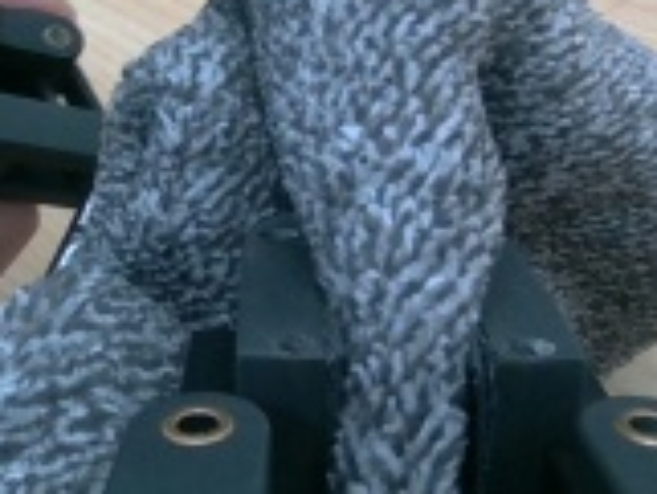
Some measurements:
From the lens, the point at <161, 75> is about 10.6 cm away.
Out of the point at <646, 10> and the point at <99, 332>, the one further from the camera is the point at <646, 10>.
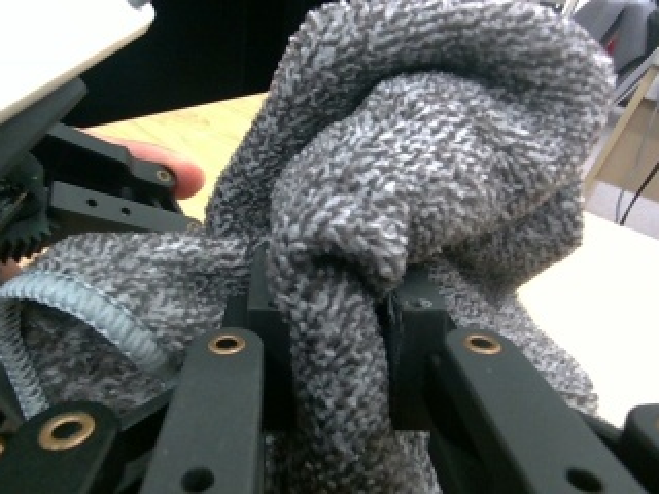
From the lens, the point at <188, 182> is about 15.9 cm away.
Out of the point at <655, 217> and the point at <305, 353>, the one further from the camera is the point at <655, 217>.
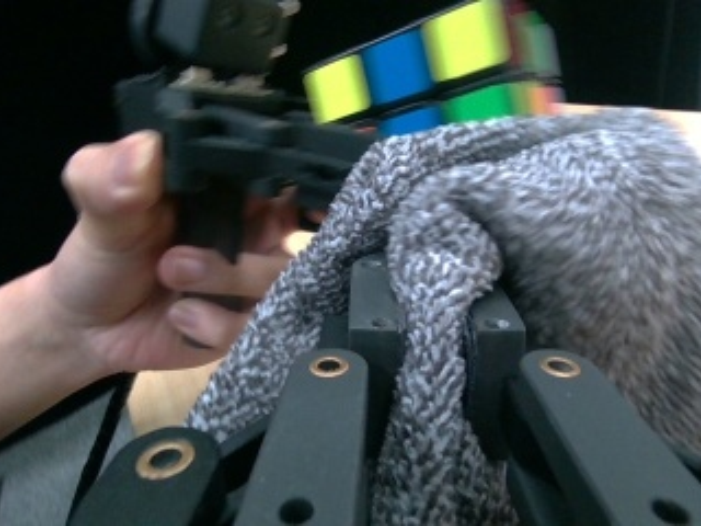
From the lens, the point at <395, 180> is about 9.0 cm away.
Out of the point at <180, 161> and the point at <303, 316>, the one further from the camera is the point at <180, 161>.
